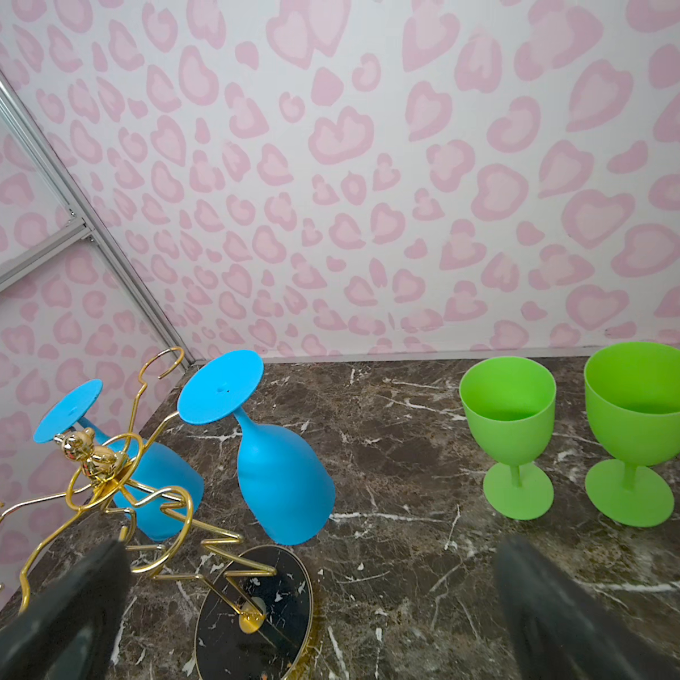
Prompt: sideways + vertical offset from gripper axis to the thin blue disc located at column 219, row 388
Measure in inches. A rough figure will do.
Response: 3 to the left, then 3 down

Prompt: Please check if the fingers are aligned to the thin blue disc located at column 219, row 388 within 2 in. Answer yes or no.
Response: no

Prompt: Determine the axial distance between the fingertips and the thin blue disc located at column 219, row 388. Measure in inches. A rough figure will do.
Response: 8

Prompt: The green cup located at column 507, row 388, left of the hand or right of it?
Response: right

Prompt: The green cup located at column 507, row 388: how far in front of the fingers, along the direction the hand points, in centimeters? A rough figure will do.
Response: 28

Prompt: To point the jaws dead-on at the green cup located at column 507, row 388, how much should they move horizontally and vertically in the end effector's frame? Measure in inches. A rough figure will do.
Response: 8 to the right, then 5 down

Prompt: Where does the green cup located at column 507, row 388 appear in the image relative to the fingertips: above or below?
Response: above

